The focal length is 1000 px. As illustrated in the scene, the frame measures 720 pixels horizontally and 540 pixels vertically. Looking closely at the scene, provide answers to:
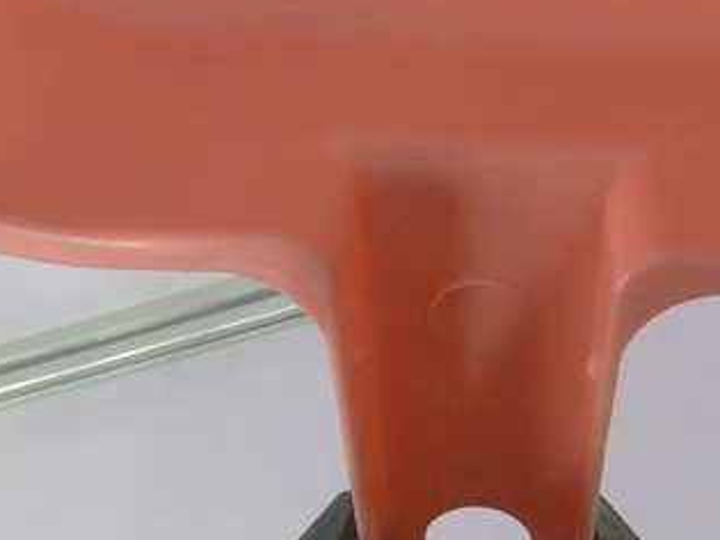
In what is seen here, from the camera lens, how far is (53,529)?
652mm

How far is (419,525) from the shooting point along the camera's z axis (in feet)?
0.342

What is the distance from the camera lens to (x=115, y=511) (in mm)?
643

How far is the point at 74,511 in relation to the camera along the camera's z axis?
0.654m

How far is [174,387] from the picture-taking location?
2.213ft

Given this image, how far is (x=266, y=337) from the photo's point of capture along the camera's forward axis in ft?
2.201

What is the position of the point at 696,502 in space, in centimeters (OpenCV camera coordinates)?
(19.1, 13.1, 53.4)

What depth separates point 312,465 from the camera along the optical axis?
61.2 centimetres

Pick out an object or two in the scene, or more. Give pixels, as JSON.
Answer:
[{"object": "dustpan", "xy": [474, 37]}]

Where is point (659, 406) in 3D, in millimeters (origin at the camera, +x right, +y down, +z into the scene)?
(178, 80, 568)

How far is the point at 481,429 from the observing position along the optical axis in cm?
10.0
